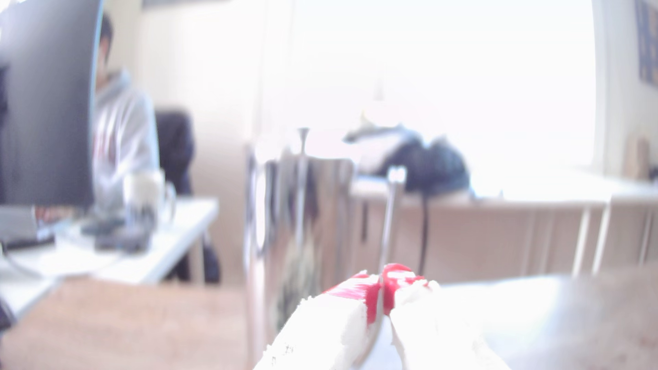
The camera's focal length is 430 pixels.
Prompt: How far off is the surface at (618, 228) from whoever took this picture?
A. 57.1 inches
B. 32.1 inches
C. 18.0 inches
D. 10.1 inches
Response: A

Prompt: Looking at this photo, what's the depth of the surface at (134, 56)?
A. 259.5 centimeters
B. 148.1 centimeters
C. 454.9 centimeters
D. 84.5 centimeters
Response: B

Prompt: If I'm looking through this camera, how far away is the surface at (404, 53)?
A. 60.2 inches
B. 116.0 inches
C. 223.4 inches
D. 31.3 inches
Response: A

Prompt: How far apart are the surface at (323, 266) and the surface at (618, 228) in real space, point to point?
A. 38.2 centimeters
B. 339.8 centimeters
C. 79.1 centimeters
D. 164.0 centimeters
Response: D

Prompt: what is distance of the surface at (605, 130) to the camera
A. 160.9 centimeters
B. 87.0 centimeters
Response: A

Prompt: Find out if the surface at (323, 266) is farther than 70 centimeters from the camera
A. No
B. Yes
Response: A

